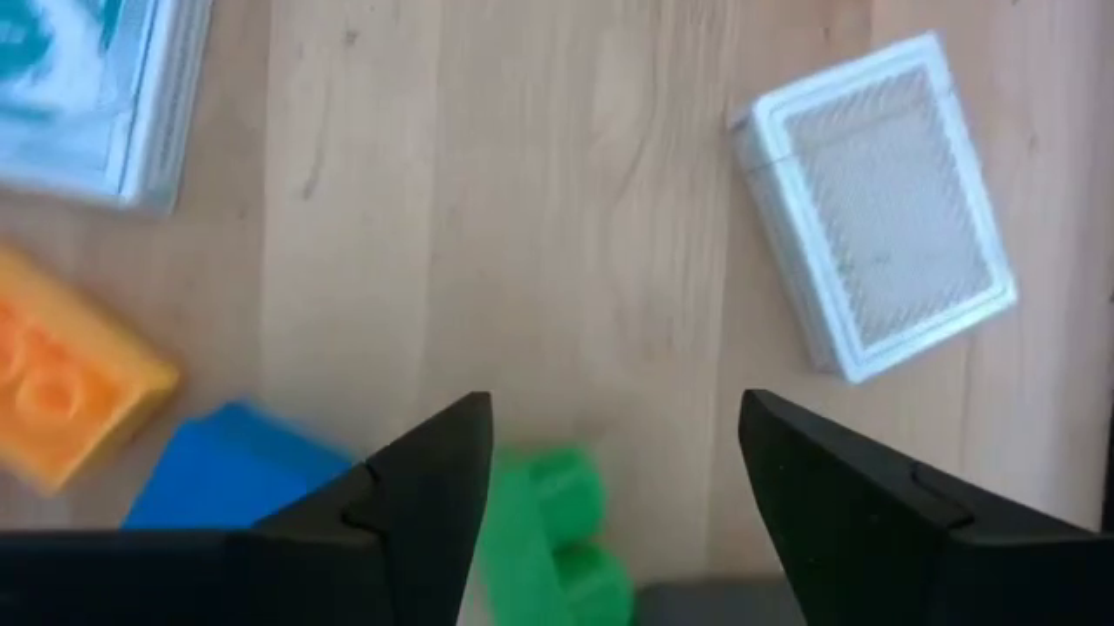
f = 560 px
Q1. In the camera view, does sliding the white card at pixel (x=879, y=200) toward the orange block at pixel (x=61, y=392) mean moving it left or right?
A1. left

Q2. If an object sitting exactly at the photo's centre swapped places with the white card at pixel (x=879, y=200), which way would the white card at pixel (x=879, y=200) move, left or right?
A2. left

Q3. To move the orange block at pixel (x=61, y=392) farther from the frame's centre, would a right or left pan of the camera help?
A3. right

